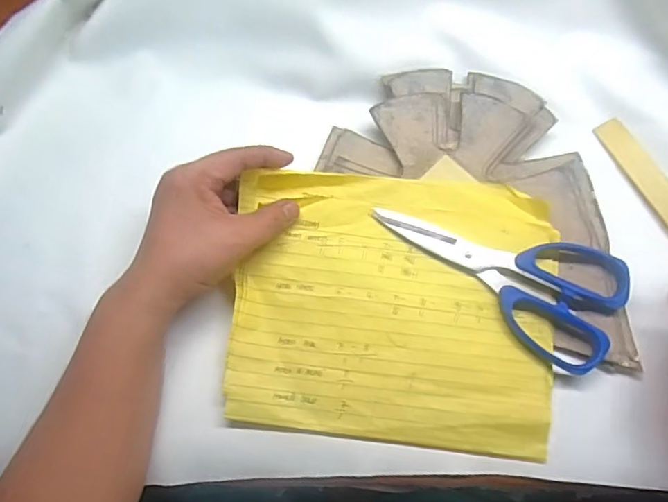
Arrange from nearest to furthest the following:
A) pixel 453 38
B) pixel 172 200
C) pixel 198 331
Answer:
pixel 172 200 < pixel 198 331 < pixel 453 38

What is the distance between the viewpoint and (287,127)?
42.6 centimetres

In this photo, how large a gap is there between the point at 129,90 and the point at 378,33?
206mm

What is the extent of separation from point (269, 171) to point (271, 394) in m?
0.155

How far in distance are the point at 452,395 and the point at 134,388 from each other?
0.679ft

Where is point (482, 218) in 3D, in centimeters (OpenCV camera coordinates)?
(10.9, -2.4, 37.0)

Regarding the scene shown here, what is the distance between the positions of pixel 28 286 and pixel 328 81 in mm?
278

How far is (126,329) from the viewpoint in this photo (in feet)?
1.023

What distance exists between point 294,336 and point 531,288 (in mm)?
170

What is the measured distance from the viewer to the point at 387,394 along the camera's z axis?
0.345 m

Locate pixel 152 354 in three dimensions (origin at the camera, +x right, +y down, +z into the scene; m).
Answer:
(-0.117, 0.066, 0.325)

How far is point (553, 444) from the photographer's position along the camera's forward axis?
0.346 m

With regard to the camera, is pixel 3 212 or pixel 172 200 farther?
pixel 3 212

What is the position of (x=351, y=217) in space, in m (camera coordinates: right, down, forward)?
(0.013, -0.025, 0.373)

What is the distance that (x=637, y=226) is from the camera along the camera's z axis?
0.389m

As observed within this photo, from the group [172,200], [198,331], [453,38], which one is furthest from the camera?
[453,38]

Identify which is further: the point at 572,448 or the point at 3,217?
the point at 3,217

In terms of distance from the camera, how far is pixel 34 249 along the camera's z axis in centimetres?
38.4

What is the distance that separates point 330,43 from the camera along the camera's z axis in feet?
1.325

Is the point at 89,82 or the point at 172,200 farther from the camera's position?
the point at 89,82

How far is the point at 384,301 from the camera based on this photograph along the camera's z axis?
0.357 metres

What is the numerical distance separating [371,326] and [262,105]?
0.204 metres

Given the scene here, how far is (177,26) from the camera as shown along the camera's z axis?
40.6 cm
